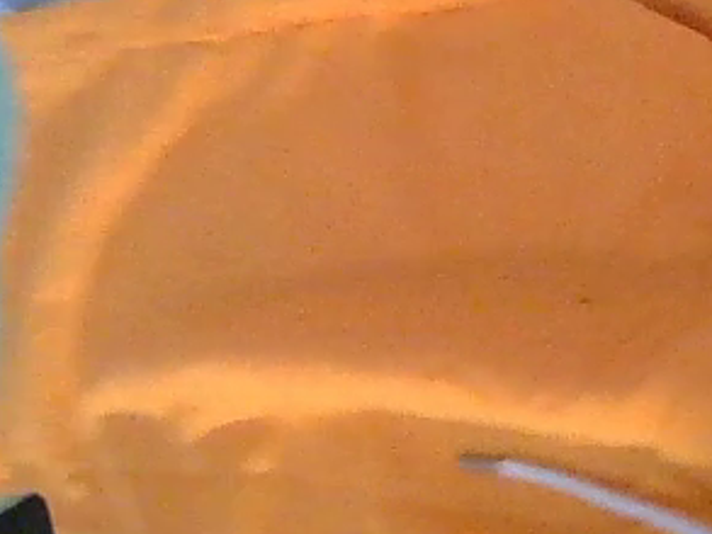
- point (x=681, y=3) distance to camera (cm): 24.5
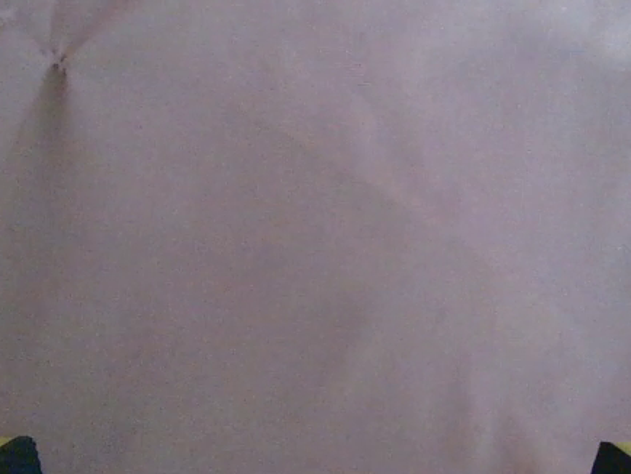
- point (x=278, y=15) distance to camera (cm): 14.6
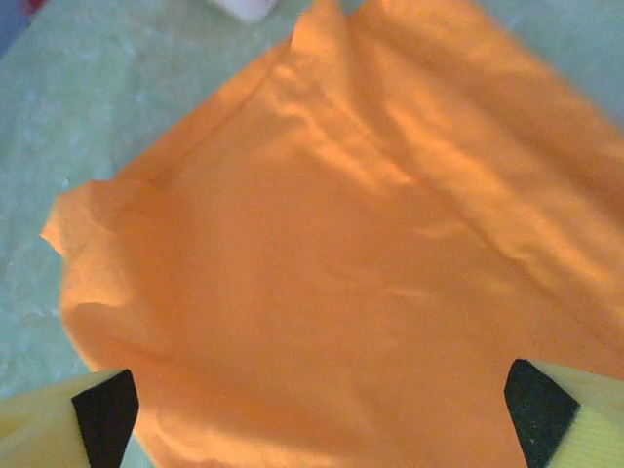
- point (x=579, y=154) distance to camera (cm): 20.6
